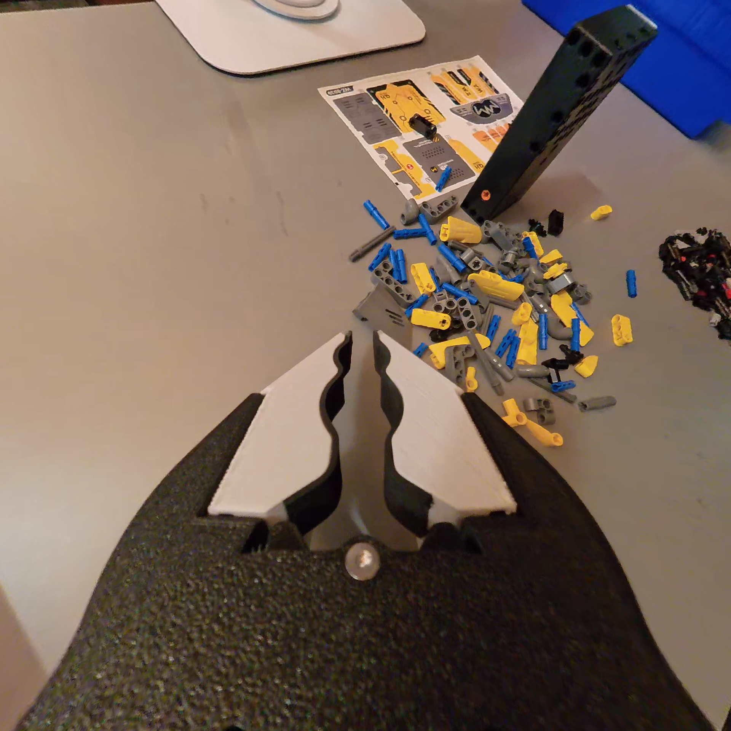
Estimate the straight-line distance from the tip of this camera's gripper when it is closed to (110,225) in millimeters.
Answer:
157

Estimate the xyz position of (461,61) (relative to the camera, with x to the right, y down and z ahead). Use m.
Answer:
(0.095, -0.301, 0.304)

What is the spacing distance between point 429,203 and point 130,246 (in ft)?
0.645

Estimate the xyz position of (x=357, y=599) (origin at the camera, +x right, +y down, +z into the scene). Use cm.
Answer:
(-0.1, 3.6, 4.8)

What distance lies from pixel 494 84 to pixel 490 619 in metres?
0.422

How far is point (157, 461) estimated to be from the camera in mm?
139

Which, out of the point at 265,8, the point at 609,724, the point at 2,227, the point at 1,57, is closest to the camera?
the point at 609,724

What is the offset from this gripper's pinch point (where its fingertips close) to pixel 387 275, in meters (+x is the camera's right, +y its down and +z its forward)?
(0.014, -0.041, 0.038)

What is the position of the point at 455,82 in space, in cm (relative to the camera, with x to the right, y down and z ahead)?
(8.6, -26.9, 29.1)

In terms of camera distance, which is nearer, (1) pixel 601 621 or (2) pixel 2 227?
(1) pixel 601 621

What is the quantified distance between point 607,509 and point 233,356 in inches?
9.00

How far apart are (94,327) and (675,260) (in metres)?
0.422

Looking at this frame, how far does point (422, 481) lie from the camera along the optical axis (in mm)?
70

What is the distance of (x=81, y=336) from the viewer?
149 mm

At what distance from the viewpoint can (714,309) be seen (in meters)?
0.257

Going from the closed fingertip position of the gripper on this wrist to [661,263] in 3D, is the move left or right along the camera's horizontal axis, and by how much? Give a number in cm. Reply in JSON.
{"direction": "right", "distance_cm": 25.7}

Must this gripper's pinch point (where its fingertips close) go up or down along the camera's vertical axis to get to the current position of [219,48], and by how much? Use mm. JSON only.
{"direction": "up", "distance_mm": 225}

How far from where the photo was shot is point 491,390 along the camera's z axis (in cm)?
18.8

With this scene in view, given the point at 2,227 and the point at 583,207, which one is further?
the point at 583,207

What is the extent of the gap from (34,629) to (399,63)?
0.439 m

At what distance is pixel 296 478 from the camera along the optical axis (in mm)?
70

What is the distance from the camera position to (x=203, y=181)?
194 millimetres

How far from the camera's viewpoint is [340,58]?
0.265 metres

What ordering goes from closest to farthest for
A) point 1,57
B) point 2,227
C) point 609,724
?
point 609,724, point 2,227, point 1,57

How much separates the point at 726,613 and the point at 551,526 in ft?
0.741

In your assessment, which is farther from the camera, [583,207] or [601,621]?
[583,207]

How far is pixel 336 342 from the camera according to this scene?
12.2cm
